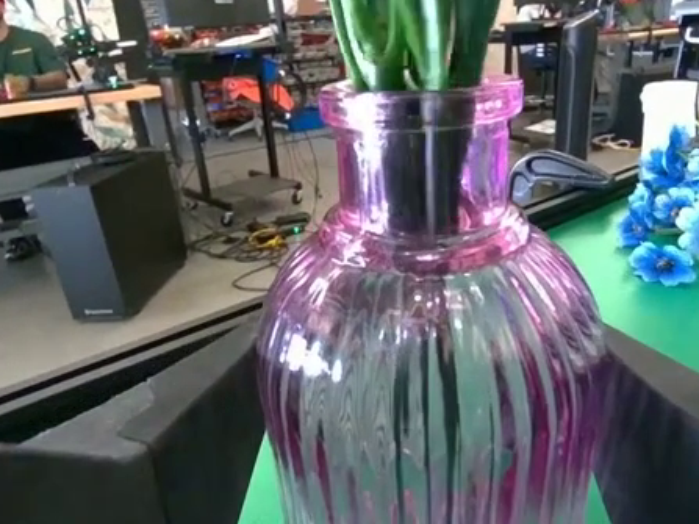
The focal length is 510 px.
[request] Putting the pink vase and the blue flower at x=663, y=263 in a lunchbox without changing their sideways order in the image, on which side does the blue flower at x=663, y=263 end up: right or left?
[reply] Right
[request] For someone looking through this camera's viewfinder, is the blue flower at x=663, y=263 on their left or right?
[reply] Right
